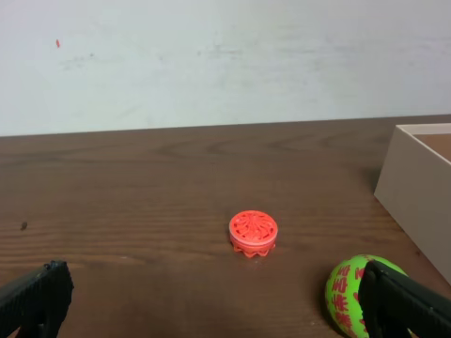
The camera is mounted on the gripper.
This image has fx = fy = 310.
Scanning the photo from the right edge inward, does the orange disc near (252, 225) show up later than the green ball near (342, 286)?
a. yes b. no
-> a
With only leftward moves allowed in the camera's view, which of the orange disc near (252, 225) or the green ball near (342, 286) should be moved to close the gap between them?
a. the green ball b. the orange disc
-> a
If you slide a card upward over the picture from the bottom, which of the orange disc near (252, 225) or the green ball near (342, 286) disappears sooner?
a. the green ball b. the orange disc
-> a
